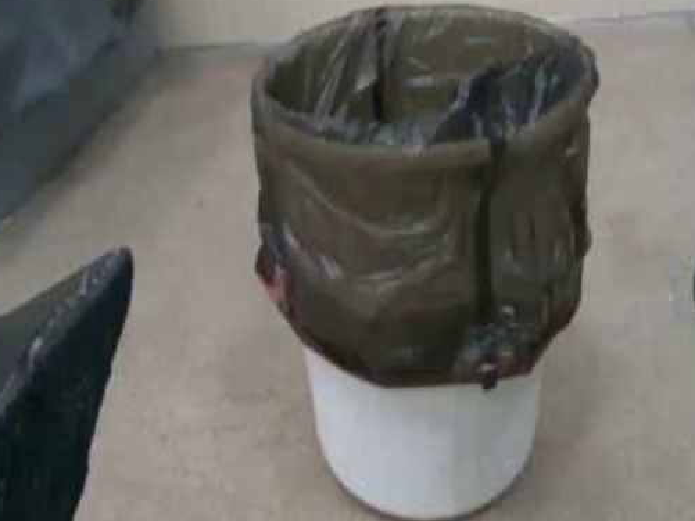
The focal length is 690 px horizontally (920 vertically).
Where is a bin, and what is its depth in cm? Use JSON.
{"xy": [426, 255], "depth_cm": 41.4}
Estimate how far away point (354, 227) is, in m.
0.417
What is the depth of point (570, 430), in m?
0.570
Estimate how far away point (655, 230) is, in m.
0.801
